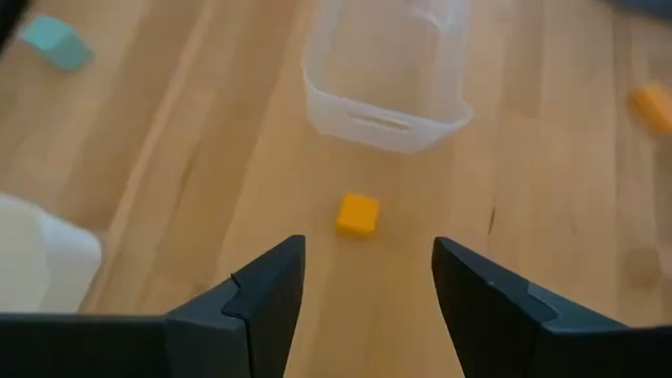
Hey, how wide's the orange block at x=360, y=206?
3.0cm

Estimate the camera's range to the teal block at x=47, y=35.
28.7cm

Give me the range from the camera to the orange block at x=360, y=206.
28.7cm

